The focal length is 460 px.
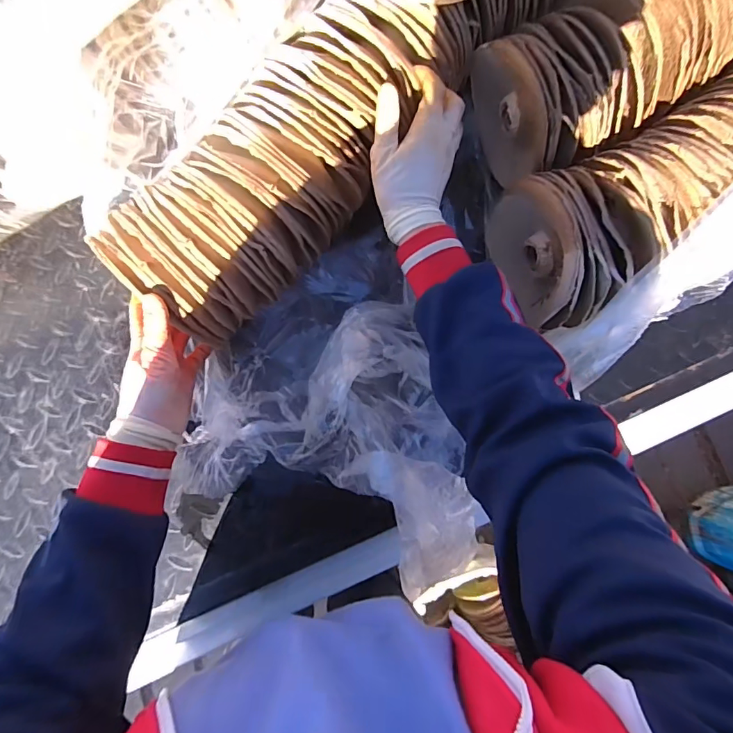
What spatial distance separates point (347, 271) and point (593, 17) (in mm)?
359

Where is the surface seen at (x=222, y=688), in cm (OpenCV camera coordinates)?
(-8.1, 18.0, 27.7)

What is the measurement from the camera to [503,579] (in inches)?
12.15

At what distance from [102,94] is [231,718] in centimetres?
46.2

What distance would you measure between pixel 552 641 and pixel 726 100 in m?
0.516

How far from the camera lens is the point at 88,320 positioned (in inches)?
22.00

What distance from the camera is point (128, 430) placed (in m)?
0.384

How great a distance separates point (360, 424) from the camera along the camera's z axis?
1.461ft

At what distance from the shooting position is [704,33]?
427 millimetres

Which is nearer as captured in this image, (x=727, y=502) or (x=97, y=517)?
(x=97, y=517)

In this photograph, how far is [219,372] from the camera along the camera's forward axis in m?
0.526

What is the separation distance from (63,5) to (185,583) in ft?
1.760

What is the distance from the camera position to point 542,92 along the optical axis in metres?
0.415

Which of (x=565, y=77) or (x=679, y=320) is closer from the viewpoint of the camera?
(x=565, y=77)

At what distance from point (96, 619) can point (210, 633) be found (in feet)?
0.857

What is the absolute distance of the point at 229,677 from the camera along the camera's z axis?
0.286 m

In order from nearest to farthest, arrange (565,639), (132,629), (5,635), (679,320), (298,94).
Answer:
(565,639), (5,635), (132,629), (298,94), (679,320)

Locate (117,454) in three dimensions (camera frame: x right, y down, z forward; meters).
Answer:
(-0.201, 0.069, 0.387)

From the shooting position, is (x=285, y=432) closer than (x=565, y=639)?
No

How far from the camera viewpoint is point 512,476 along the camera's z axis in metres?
0.317

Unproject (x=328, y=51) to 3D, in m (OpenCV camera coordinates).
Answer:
(-0.037, -0.303, 0.422)

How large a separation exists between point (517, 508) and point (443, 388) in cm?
12.2

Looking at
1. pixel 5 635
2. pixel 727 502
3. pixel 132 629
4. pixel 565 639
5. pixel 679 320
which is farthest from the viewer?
pixel 727 502
